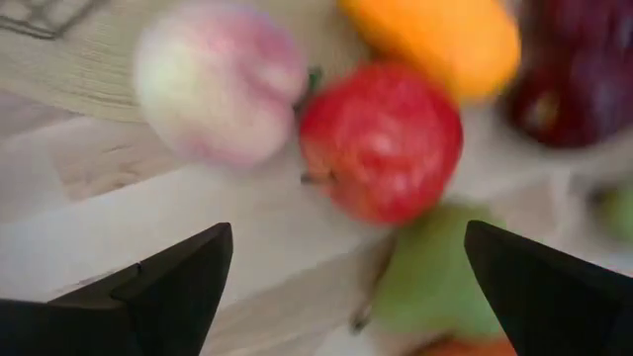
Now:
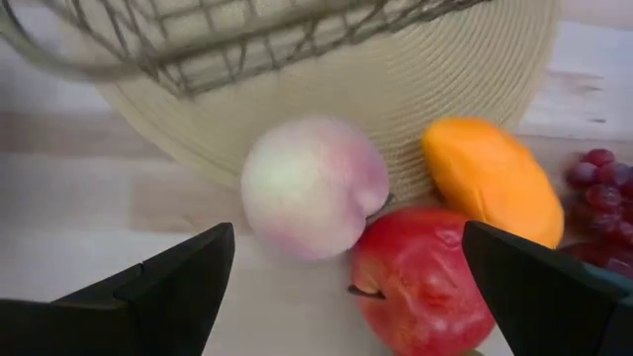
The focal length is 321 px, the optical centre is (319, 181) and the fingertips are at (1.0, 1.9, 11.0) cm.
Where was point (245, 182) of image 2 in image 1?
[141, 104]
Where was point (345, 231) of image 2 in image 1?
[263, 120]
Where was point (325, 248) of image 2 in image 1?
[254, 148]
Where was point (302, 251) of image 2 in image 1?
[232, 159]
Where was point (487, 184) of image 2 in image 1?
[419, 22]
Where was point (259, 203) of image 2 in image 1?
[160, 119]
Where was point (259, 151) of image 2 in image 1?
[138, 64]
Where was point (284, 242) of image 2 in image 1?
[209, 155]
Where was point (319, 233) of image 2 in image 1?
[237, 132]
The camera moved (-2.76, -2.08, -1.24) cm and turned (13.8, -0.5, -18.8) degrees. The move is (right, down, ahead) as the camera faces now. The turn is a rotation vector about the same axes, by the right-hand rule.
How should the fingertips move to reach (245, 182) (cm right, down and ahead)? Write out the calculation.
Same point in image 1: (141, 104)
Lens distortion: small
With the camera's turn undone = (141, 104) rotated by (-13.8, 0.5, 18.8) degrees = (173, 132)
Parallax in x = 173 - 245 = -72 px
Pixels from centre = 173 - 319 = -146 px
Depth = (focal length · move right - pixels from centre · move ahead) / parallax = (321 · (-2.76) - (-146) · (-1.24)) / (-72) = (-885.96 - 181.04) / (-72) = -1067 / (-72) = 14.8 cm
Right of the camera = (x - centre x) · depth / focal length = (245 - 319) · 14.8 / 321 = -3.4 cm
Down from the camera = (y - centre y) · depth / focal length = (182 - 181) · 14.8 / 321 = 0.0 cm
From the fingertips = (right, down, depth) - fingertips = (-3.4, 0.0, 14.8) - (1.0, 1.9, 11.0) = (-4.4, -1.9, 3.8) cm
Between the fingers? no
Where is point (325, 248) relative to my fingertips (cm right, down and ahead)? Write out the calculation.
Same point in image 1: (254, 148)
Lens distortion: small
With the camera's turn undone = (254, 148) rotated by (-13.8, 0.5, 18.8) degrees = (259, 206)
Parallax in x = 259 - 325 = -66 px
Pixels from centre = 259 - 319 = -60 px
Depth = (focal length · move right - pixels from centre · move ahead) / parallax = (321 · (-2.76) - (-60) · (-1.24)) / (-66) = (-885.96 - 74.4) / (-66) = -960.36 / (-66) = 14.6 cm
Right of the camera = (x - centre x) · depth / focal length = (325 - 319) · 14.6 / 321 = 0.3 cm
Down from the camera = (y - centre y) · depth / focal length = (248 - 181) · 14.6 / 321 = 3.0 cm
From the fingertips = (right, down, depth) - fingertips = (0.3, 3.0, 14.6) - (1.0, 1.9, 11.0) = (-0.7, 1.1, 3.6) cm
Between the fingers? no
